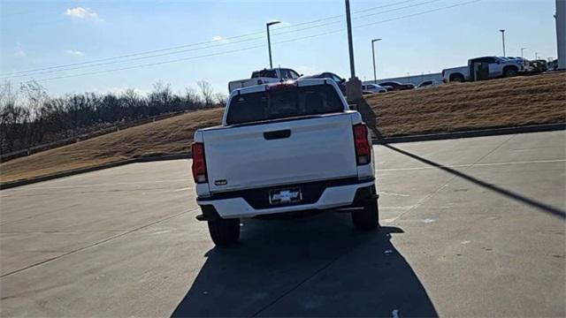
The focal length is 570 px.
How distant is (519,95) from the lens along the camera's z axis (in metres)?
25.5

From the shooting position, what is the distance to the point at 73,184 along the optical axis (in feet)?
63.7

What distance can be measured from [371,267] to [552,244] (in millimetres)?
1901

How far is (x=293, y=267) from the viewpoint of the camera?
241 inches

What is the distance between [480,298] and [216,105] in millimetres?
61489

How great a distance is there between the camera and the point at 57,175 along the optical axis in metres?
23.2

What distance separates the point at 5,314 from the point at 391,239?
4266mm

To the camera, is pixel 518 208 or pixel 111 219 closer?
pixel 518 208

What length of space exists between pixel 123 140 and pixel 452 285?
3106 cm

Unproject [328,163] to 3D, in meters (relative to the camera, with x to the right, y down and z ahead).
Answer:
(0.51, 0.05, 6.33)

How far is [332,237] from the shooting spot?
24.1 feet

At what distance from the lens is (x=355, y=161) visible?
6355 mm

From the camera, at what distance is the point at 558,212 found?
724 centimetres

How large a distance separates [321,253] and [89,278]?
2.71 m

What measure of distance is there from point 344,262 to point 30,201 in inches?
483

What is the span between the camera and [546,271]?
511 centimetres

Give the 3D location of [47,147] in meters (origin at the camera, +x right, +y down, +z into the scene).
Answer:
(-17.64, -0.89, 42.62)

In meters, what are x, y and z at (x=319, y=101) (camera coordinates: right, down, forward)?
(0.53, -0.84, 8.23)

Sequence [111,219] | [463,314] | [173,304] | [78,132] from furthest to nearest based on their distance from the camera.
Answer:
[78,132] → [111,219] → [173,304] → [463,314]

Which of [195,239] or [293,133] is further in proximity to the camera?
[195,239]

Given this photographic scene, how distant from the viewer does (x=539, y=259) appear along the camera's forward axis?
5.47 m

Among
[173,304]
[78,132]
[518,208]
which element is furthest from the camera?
[78,132]

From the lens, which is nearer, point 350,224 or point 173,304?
point 173,304
